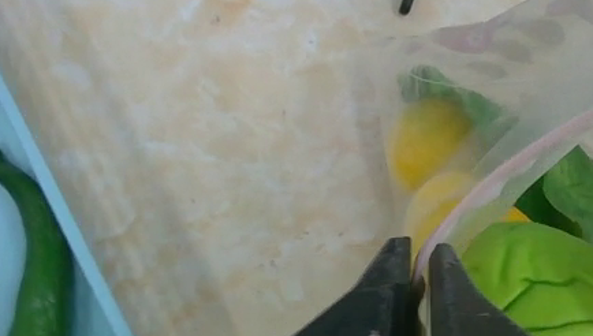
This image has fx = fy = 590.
Question: Depth-wise, which is further back, pixel <249, 275> or pixel <478, 299>?
Answer: pixel <249, 275>

Question: Depth-wise, which is further back, pixel <304, 36> or pixel <185, 265>?
Answer: pixel <304, 36>

Question: Distance, pixel <478, 299> to pixel <304, 36>, in centimeters?
Answer: 35.2 cm

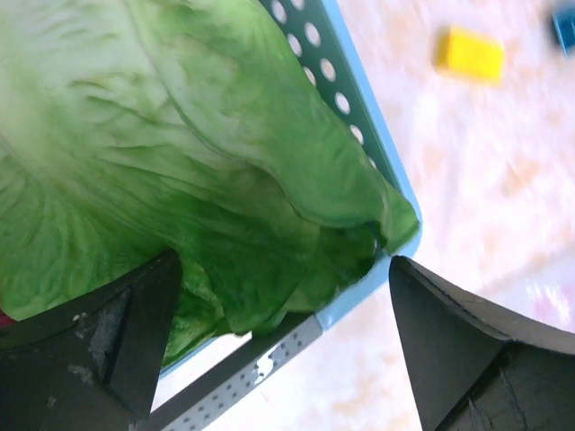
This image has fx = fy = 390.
Question: Depth-wise, which is further back, pixel <399, 316> or pixel <482, 54>?
Answer: pixel <482, 54>

Question: Depth-wise, which is further back, pixel <517, 355> or pixel <168, 65>?
Answer: pixel <168, 65>

Question: Distance, pixel <517, 355> to pixel <464, 275>, in centimeters?
Answer: 25.6 cm

